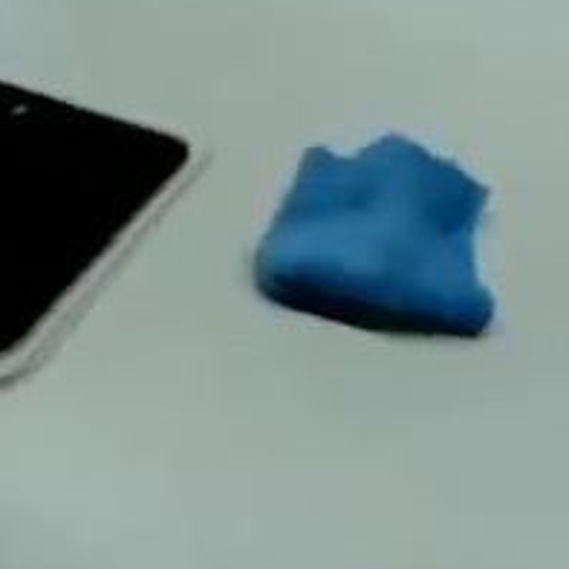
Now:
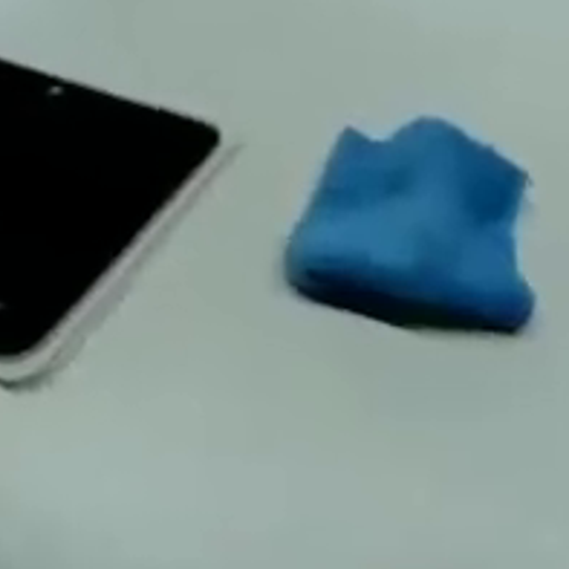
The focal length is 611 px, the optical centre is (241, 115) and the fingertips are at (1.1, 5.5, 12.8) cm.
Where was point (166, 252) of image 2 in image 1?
[137, 259]
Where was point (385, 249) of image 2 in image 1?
[353, 257]
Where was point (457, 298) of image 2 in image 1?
[420, 304]
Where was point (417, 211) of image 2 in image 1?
[381, 222]
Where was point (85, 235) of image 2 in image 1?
[59, 242]
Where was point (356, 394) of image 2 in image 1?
[325, 394]
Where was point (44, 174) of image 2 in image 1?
[18, 184]
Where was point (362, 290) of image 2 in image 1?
[330, 296]
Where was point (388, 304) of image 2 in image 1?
[355, 310]
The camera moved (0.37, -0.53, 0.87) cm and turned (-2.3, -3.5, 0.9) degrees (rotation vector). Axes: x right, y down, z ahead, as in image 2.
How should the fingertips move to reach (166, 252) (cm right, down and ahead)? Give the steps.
Match in image 1: (137, 259)
Lens distortion: small
Without the rotation = (137, 259) rotated by (2.3, 3.5, -0.9) degrees = (178, 234)
Disparity in y = 234 − 252 = -18 px
Pixels from centre = 234 − 115 = 119 px
Depth = (focal length × move down − pixels from centre × move ahead) / disparity = (611 × (-0.53) − 119 × 0.87) / (-18) = (-323.83 − 103.53) / (-18) = -427.36 / (-18) = 23.7 cm
Right of the camera ≈ -3.0 cm
Down from the camera ≈ 5.5 cm
From the fingertips = (right, down, depth) − fingertips = (-3.0, 5.5, 23.7) − (1.1, 5.5, 12.8) = (-4.1, 0.0, 10.9) cm
If I closed now, would that point be between the fingertips? no
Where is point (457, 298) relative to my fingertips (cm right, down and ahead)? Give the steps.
Match in image 1: (420, 304)
Lens distortion: too large to triangulate
Estimated depth ≈ 20.1 cm
Right of the camera ≈ 7.7 cm
Down from the camera ≈ 6.5 cm
From the fingertips = (right, down, depth) − fingertips = (7.7, 6.5, 20.1) − (1.1, 5.5, 12.8) = (6.6, 1.0, 7.3) cm
If I closed now, would that point be between the fingertips? no
